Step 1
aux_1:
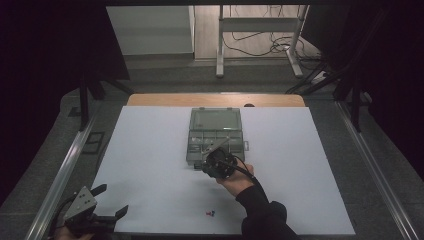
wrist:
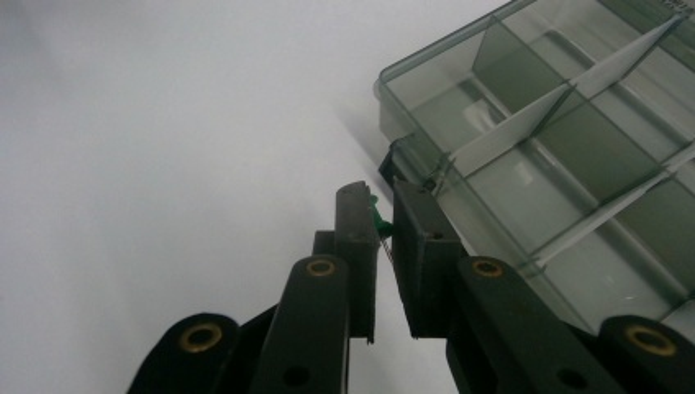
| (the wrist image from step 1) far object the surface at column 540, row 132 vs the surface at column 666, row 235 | surface at column 540, row 132 |
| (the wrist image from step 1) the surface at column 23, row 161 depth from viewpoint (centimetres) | 19.2 |
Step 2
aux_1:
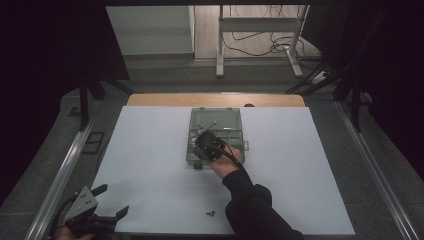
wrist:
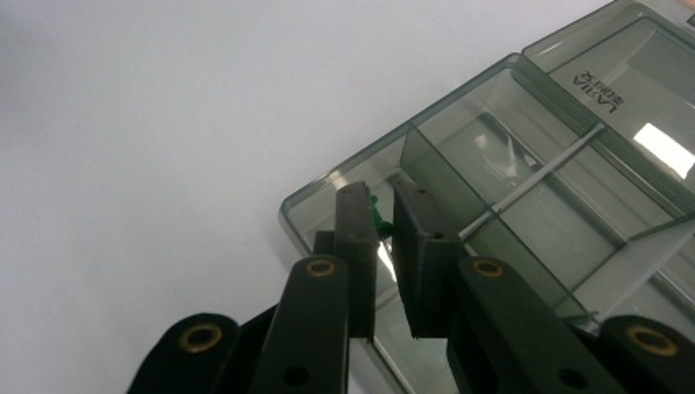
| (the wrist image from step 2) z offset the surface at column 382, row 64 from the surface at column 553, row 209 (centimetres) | 3.5 |
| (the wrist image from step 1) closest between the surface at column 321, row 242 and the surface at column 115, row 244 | surface at column 321, row 242 |
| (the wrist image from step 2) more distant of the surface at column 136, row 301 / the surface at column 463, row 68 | surface at column 463, row 68 |
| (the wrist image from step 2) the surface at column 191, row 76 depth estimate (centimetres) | 20.6 |
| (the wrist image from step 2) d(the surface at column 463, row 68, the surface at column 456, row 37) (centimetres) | 2.4 |
